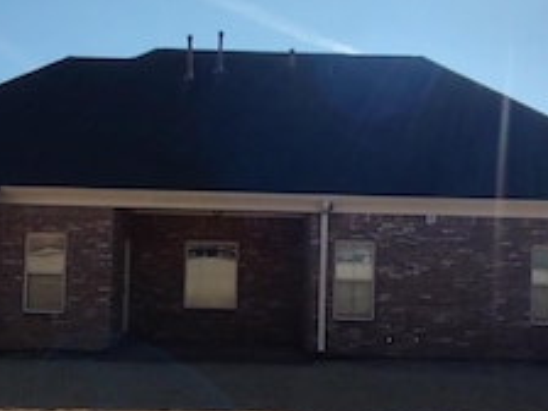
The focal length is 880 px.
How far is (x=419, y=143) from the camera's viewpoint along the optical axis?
18989mm

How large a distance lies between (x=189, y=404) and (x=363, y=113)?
1028cm

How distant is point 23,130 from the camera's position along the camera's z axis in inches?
749

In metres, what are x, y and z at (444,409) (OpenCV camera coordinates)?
(2.31, 2.78, 11.81)

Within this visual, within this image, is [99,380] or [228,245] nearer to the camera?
[99,380]

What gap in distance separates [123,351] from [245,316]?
3365 millimetres

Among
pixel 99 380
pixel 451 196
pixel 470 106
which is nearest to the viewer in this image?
pixel 99 380

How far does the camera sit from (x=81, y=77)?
21264 mm

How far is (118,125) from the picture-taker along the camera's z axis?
19.4 m

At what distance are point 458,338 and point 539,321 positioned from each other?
170 cm

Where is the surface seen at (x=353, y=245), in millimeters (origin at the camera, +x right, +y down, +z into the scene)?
(1580, 808, 17388)

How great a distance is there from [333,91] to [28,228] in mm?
8071

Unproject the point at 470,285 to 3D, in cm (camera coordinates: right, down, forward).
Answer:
(388, 157, 1720)

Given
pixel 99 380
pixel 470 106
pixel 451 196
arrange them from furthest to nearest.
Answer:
pixel 470 106 → pixel 451 196 → pixel 99 380

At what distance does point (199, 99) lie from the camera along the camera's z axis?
2072 cm

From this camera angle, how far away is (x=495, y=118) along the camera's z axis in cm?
2000

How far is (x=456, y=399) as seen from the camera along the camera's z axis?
496 inches

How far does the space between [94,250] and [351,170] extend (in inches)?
213

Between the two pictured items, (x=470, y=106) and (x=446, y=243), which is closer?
(x=446, y=243)

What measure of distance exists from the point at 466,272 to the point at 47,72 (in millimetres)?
11061

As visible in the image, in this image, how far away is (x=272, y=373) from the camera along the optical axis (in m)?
14.9

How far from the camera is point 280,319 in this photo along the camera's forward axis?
1966cm

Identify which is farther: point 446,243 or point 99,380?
point 446,243
